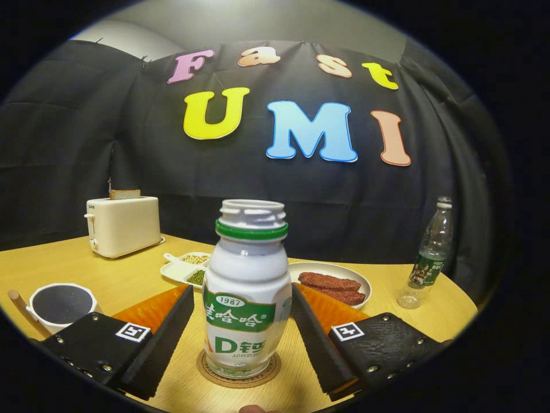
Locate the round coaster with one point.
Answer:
(240, 382)

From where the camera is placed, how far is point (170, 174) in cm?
66.7

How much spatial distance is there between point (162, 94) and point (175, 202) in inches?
25.96

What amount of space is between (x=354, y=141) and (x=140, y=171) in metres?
0.904

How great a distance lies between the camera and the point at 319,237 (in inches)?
25.18

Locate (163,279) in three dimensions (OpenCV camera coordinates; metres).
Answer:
(-0.215, 0.166, 0.298)

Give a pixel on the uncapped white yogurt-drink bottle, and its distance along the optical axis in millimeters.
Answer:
[247, 287], 92 millimeters

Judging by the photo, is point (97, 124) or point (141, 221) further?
point (97, 124)

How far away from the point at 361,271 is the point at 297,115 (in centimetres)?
62.3

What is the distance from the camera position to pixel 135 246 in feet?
1.257

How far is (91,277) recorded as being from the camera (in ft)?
0.678

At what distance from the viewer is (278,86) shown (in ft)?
2.038

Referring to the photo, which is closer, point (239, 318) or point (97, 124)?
point (239, 318)

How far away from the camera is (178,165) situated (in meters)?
0.663

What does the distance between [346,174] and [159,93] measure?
977 mm

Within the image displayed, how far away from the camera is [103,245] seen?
0.981 ft

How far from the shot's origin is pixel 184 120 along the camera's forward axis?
65.6 centimetres

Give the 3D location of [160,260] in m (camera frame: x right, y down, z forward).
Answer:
(-0.280, 0.153, 0.385)
